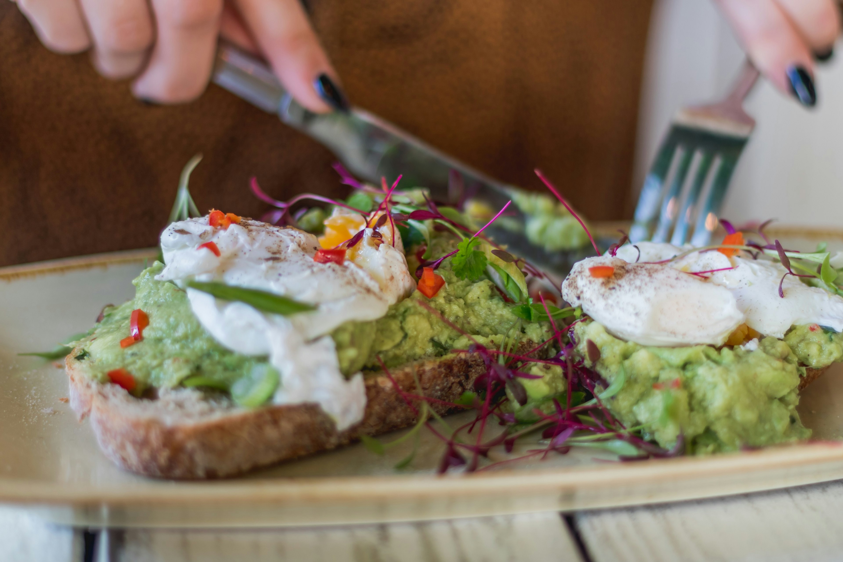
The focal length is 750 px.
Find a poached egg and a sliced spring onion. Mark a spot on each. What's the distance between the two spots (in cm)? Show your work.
Poached egg: at (295, 282), depth ≈ 16.6 cm
Sliced spring onion: at (253, 298), depth ≈ 15.9 cm
Offset across the image ≈ 0.8 cm
Depth offset = 16.6 - 15.9 = 0.7 cm
Distance = √(offset across the image² + depth offset²) = √(0.8² + 0.7²) = 1.1 cm
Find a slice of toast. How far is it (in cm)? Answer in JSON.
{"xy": [250, 431], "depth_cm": 16.0}
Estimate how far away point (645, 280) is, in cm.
18.1
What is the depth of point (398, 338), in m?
0.177
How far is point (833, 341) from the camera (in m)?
0.184
